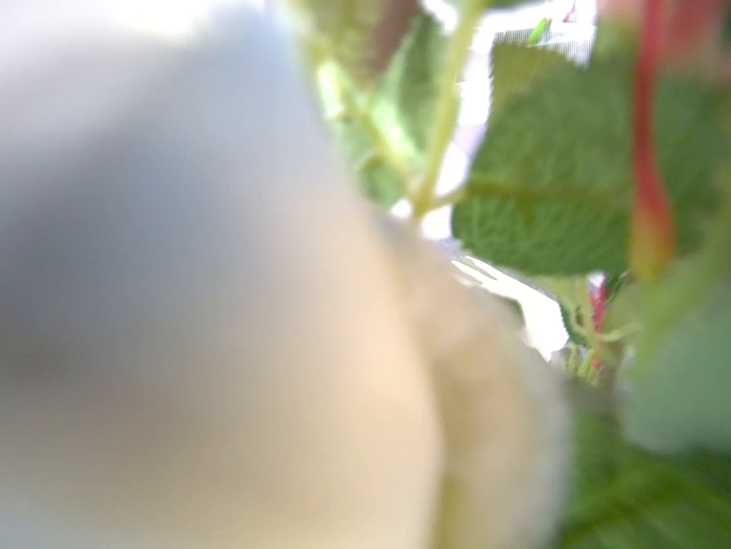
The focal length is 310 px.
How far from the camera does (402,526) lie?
0.063 metres

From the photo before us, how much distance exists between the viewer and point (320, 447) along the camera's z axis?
0.123 metres

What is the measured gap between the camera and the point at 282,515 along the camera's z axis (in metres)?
0.112

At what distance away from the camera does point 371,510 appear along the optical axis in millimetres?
120

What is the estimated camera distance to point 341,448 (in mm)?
125
